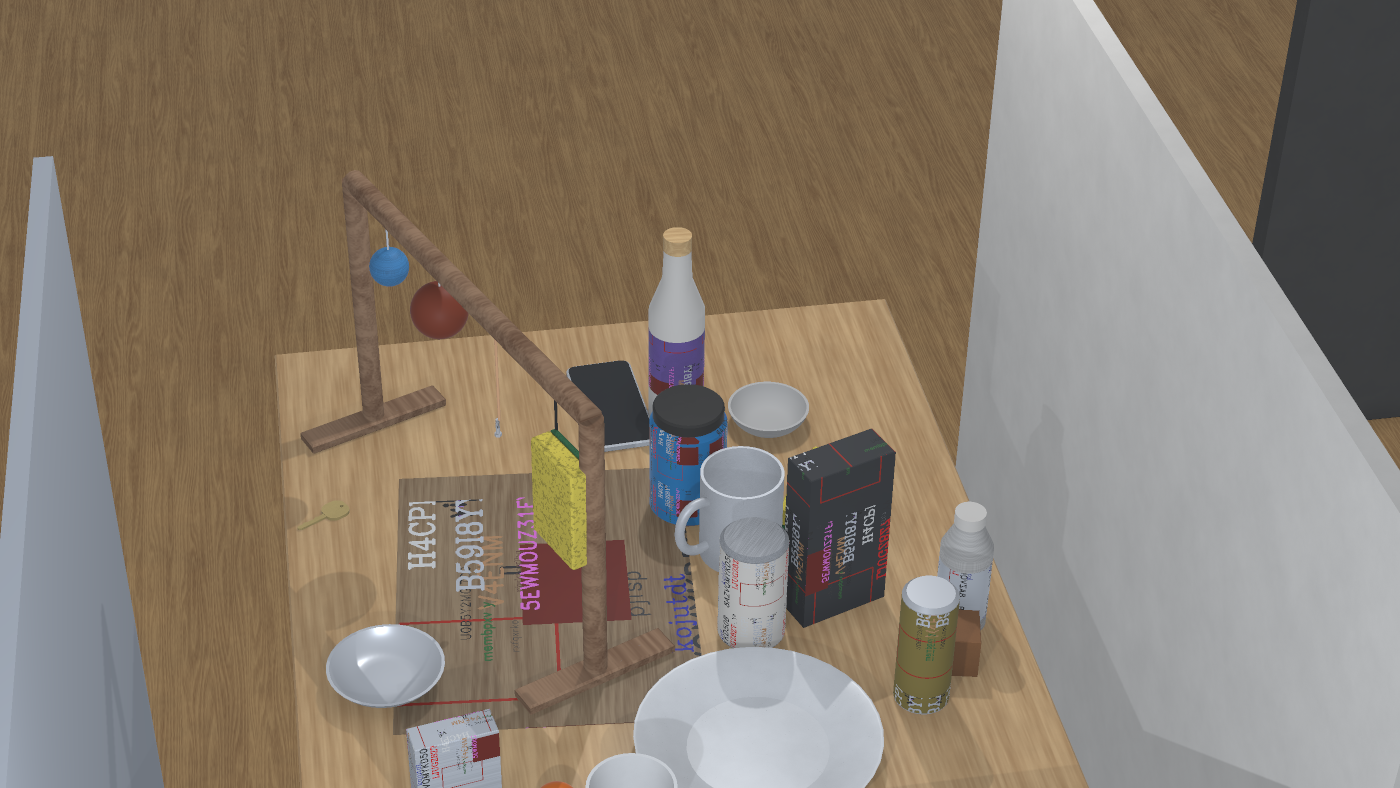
| measured distance the plate at (760, 722) to the bottle at (676, 320) | 0.48 m |
| which farther the bottle at (676, 320) vs the point at (741, 773) | The bottle at (676, 320) |
| the point at (368, 45) depth beyond the jar at (682, 446) | 2.73 m |
| the ball at (389, 266) z-depth | 2.36 m |
| depth reading for the point at (1248, 778) | 2.07 m |
